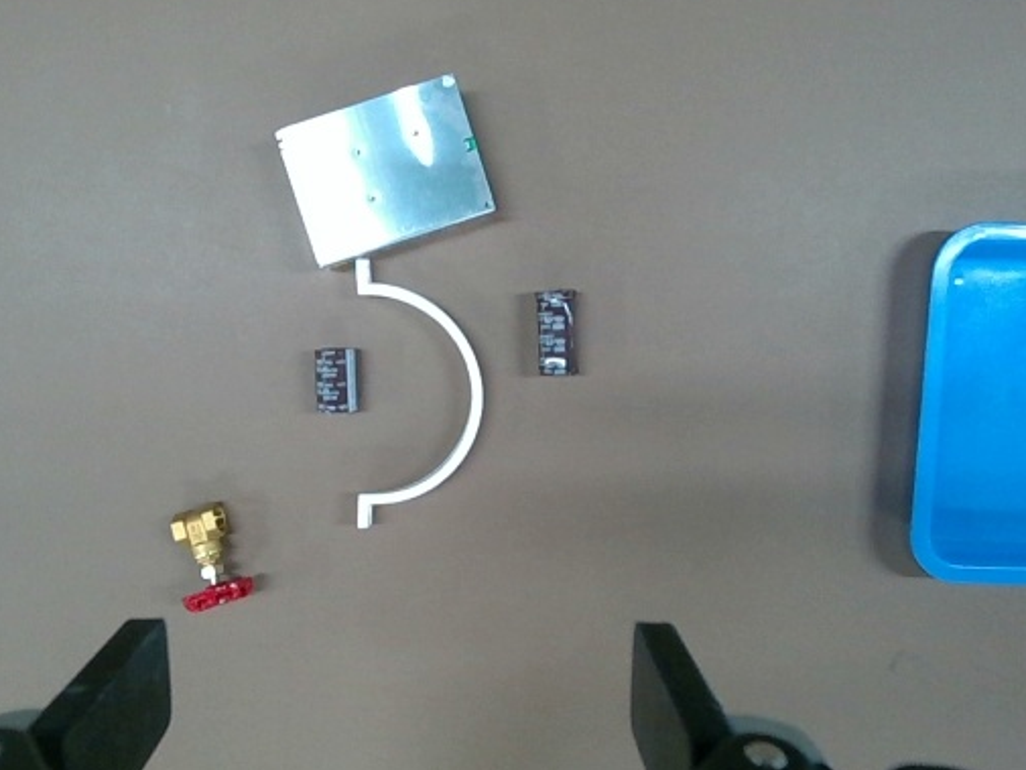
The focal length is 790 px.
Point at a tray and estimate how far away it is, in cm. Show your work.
Position in the image: (1004, 439)
Edges: (1002, 224), (1002, 582)
Apparent span = 582 - 224 = 358 px
Physical span ≈ 26.1 cm
Depth = focal length × physical span / apparent span = 790 × 26.1 / 358 = 57.6 cm
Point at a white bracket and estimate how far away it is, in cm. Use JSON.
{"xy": [368, 287], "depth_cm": 56.5}
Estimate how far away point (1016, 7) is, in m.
0.571
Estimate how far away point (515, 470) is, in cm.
60.1
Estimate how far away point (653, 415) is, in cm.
59.7
